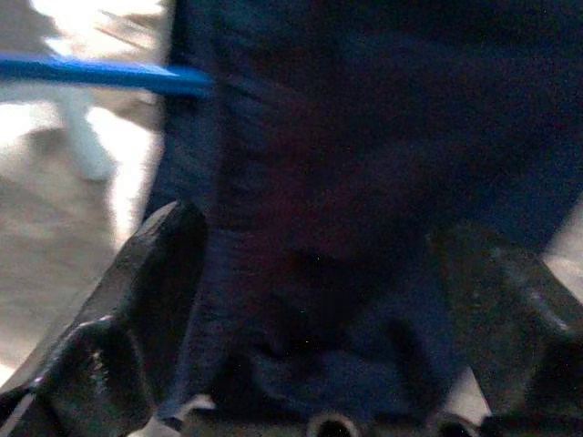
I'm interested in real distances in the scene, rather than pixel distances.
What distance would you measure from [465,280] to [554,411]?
29 millimetres

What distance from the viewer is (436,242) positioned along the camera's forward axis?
0.10 m

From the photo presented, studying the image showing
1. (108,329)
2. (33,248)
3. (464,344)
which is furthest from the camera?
(33,248)

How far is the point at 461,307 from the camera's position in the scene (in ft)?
0.29

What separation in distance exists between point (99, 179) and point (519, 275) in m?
0.97

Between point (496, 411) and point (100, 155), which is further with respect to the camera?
point (100, 155)

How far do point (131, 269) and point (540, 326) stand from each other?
71 mm

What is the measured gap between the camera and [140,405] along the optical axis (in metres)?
0.07

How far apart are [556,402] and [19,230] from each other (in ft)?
3.28

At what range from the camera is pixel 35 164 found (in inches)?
34.76

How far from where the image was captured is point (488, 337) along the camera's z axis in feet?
0.25

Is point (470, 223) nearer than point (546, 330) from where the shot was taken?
No

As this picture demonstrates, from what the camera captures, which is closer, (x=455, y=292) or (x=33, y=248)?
(x=455, y=292)

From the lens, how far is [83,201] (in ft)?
2.84

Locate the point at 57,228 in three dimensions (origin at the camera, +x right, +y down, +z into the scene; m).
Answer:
(-0.529, 0.032, 0.835)

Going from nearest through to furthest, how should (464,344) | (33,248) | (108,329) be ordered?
1. (108,329)
2. (464,344)
3. (33,248)

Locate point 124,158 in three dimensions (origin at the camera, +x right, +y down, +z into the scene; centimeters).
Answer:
(-42.3, -14.2, 93.4)

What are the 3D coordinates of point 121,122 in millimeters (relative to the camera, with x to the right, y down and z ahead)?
(-454, -248, 988)

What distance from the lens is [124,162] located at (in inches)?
36.60

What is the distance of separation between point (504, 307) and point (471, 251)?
0.053 ft

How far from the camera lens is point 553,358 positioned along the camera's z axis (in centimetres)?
6.0

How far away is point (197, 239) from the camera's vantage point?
93 mm

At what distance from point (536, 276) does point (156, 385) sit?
0.247ft
